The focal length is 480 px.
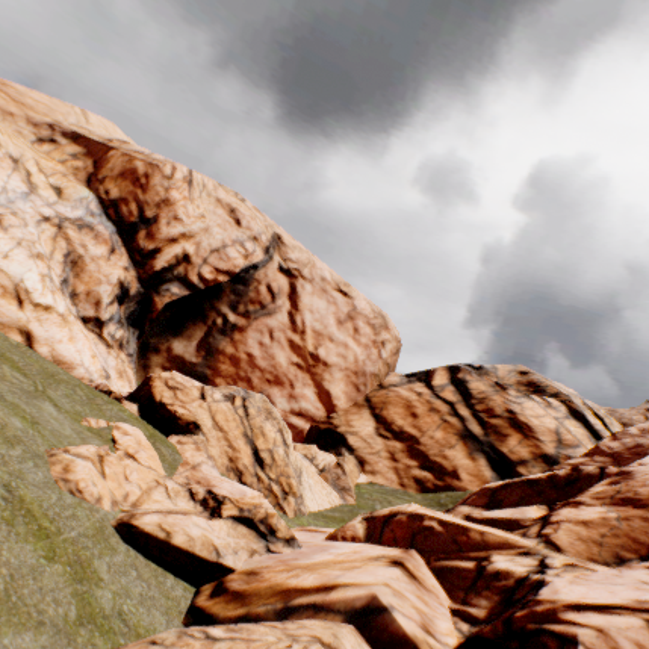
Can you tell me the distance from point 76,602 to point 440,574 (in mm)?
9266

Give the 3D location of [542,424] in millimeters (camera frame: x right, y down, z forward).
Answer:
(15177, 7304, 35733)

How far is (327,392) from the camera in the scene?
36.6m

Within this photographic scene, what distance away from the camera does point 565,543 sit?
13.0 metres

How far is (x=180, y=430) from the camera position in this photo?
19.3 meters

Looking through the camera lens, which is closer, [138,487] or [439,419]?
[138,487]

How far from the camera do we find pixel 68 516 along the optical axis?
31.4 ft

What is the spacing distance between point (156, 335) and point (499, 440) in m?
24.4

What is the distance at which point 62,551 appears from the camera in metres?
8.58

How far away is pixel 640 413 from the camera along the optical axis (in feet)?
152

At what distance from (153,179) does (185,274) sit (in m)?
5.97

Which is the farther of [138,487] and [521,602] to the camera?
[138,487]

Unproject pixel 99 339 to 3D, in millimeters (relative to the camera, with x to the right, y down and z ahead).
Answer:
(-12717, 890, 26012)

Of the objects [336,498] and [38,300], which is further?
[336,498]

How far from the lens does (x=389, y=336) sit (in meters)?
42.4

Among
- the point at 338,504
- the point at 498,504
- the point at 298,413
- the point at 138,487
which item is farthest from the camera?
the point at 298,413

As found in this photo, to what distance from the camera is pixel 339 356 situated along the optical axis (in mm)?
38192

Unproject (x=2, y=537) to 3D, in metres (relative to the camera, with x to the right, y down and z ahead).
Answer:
(-5.92, 3.91, 7.83)

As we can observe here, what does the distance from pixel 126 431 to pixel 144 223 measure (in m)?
17.0

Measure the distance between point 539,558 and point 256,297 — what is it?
2674 centimetres

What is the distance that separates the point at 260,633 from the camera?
7931mm

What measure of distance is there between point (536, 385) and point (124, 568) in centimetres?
4001

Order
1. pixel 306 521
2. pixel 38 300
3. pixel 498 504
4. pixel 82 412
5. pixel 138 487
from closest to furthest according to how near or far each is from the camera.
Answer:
1. pixel 138 487
2. pixel 82 412
3. pixel 498 504
4. pixel 306 521
5. pixel 38 300
